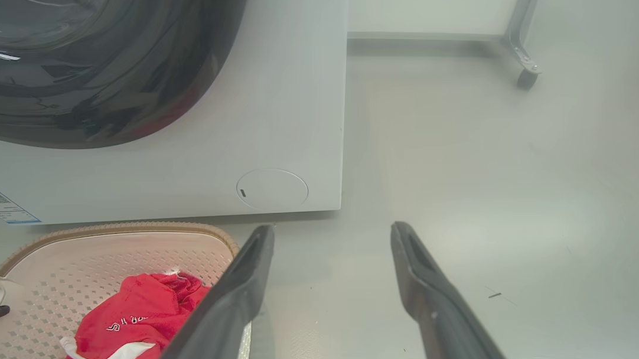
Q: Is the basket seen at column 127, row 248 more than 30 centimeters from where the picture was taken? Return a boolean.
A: True
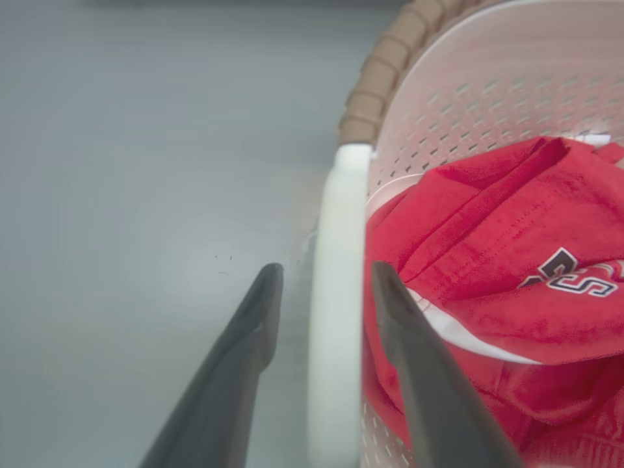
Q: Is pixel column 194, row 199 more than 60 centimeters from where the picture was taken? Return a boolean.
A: False
